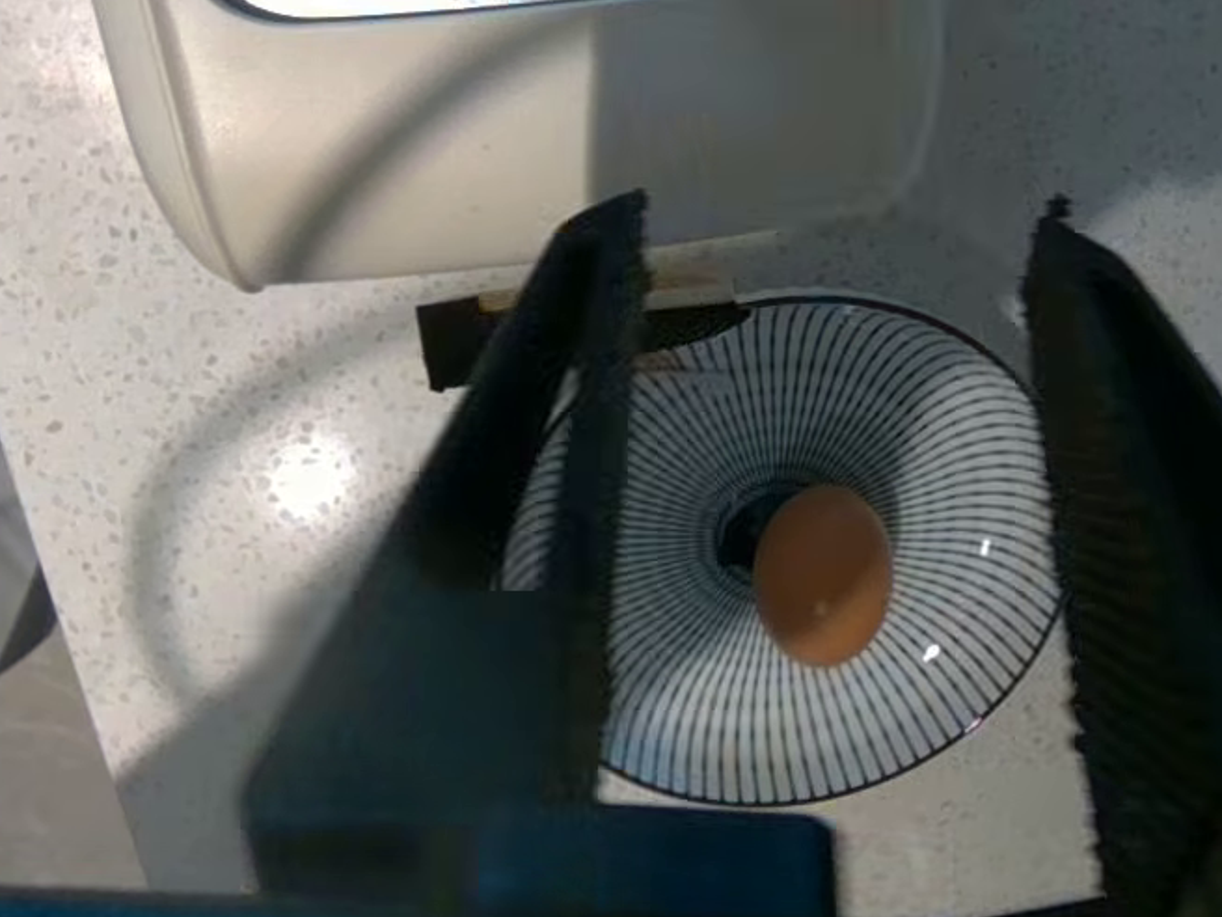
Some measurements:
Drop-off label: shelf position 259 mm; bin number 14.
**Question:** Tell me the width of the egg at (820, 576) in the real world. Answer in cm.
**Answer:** 4.0

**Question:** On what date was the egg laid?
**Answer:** The photo cannot show that.

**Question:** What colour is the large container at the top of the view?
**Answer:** The large container is off-white.

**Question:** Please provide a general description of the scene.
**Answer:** A brown egg rests in a round dish with dark radiating lines, which stands on a pale speckled countertop. The dark jaws of a gripper extend into view on both sides, and a large pale container stands beyond the dish. A dark object lies by the far rim of the dish, and shadows fall across the countertop.

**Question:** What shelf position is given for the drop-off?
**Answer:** The shelf position given is 259 mm.

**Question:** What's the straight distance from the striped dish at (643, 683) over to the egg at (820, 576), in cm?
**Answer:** 7.6

